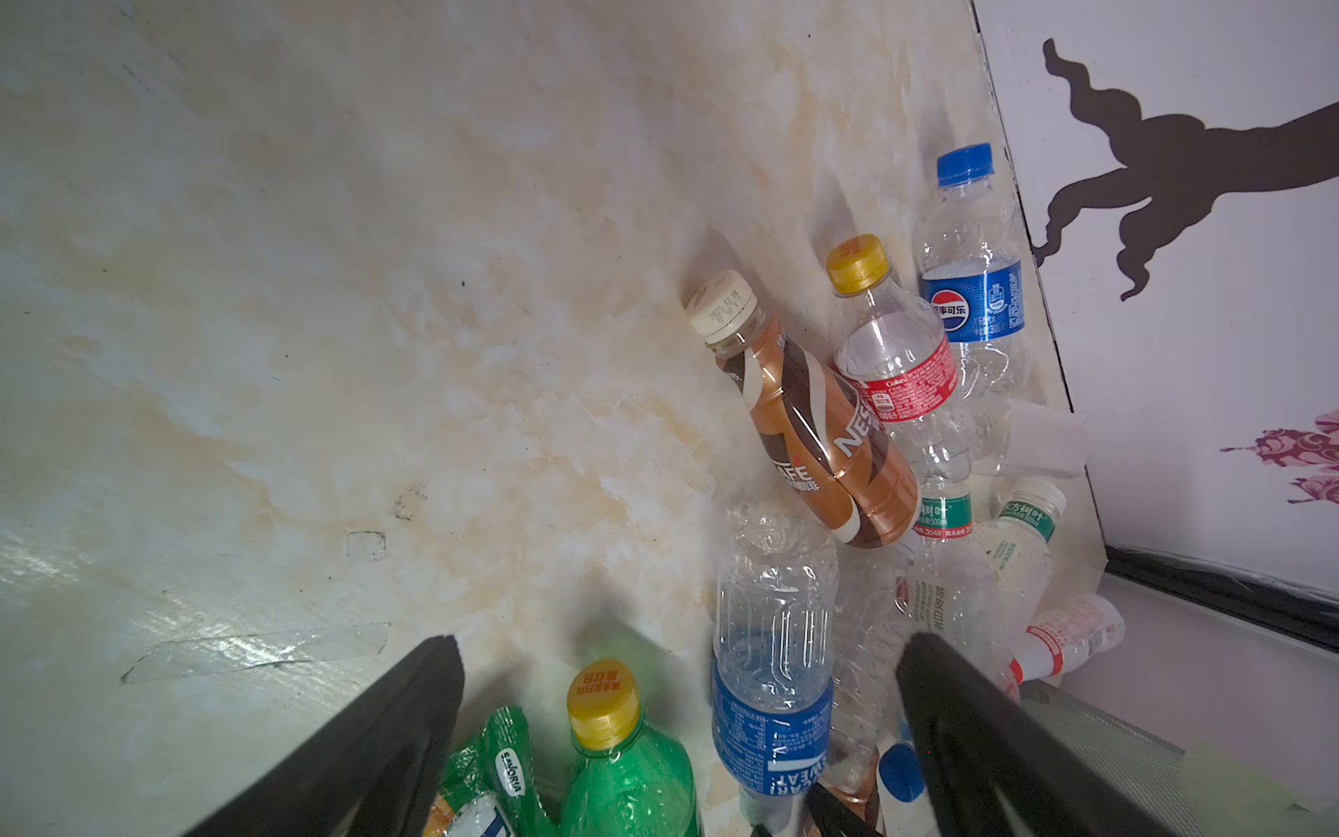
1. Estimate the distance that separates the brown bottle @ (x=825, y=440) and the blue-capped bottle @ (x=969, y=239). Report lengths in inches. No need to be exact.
7 in
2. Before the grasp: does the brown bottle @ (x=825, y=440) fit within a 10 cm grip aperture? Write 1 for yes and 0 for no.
1
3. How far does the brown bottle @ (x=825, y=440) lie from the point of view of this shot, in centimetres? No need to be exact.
23 cm
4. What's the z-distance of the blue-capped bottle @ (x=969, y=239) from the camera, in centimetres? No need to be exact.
30 cm
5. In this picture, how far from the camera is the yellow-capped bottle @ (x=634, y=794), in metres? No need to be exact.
0.20 m
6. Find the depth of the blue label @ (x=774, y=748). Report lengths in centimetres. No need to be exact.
23 cm
